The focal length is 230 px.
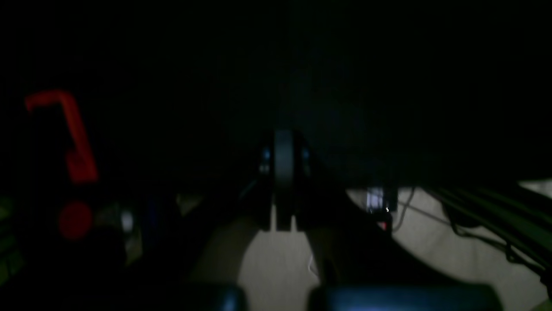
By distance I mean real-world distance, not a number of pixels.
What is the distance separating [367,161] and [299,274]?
906mm

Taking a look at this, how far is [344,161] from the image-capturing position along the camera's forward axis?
0.150 meters

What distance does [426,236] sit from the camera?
0.818 metres

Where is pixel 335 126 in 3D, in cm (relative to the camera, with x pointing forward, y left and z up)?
(14.6, -3.4, 2.0)

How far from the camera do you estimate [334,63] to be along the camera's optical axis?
0.452 ft

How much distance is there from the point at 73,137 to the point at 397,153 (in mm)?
202

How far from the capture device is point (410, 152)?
14.8cm

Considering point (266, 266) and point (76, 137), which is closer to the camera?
point (76, 137)

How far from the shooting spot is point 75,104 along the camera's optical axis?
14.5 centimetres

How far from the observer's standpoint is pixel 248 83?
141 mm

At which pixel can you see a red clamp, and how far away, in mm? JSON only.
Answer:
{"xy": [73, 133], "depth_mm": 143}

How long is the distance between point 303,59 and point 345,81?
0.092 ft

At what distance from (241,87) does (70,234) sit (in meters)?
0.128

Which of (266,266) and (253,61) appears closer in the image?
(253,61)

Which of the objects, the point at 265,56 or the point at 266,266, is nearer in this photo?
the point at 265,56

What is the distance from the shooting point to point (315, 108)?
14.3 centimetres

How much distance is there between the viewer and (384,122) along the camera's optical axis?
14.4cm

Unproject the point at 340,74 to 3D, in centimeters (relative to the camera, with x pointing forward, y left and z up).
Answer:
(13.9, -3.5, 4.9)
